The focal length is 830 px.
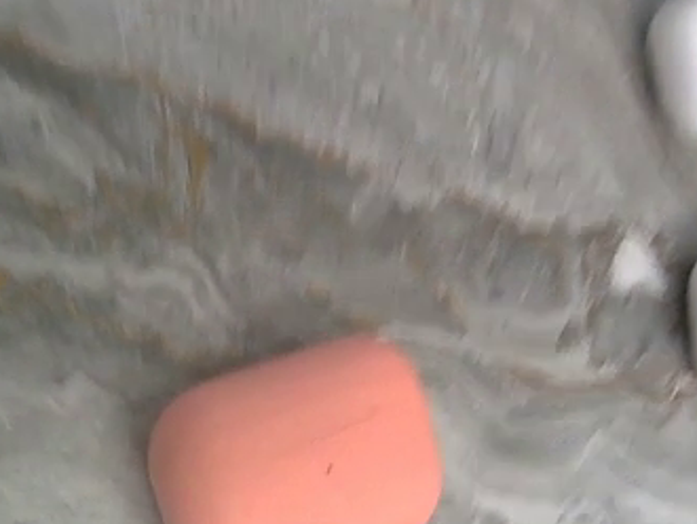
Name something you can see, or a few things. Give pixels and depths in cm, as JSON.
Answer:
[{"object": "salmon-pink charging case", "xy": [296, 468], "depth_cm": 15.6}]

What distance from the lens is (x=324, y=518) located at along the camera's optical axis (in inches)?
6.19

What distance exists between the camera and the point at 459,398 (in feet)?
0.671

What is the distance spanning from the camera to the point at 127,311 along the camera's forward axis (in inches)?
6.57

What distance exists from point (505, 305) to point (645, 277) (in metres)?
0.053

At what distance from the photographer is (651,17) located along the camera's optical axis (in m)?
0.259

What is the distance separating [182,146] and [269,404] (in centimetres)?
5.9

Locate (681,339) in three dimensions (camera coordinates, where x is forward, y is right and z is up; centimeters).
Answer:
(24.7, 9.7, -2.3)

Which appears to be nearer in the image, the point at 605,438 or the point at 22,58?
the point at 22,58

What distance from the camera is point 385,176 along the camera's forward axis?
20.2 centimetres

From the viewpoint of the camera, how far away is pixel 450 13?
0.718ft

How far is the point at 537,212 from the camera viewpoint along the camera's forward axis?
22.5cm

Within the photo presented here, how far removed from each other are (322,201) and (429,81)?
47 mm

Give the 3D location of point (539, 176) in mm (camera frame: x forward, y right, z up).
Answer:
(227, 52, 23)

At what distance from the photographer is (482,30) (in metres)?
0.224

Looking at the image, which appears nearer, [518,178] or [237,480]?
[237,480]

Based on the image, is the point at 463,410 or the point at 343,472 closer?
the point at 343,472

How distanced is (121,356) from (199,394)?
1.9 centimetres
